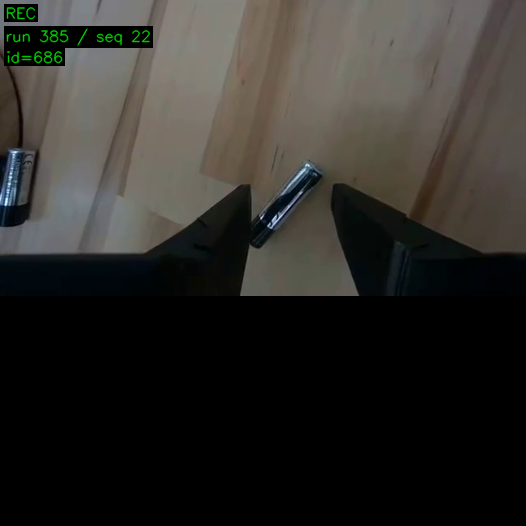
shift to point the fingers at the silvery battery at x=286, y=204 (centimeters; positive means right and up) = [-0.1, -0.5]
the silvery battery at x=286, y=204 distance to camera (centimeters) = 11.4
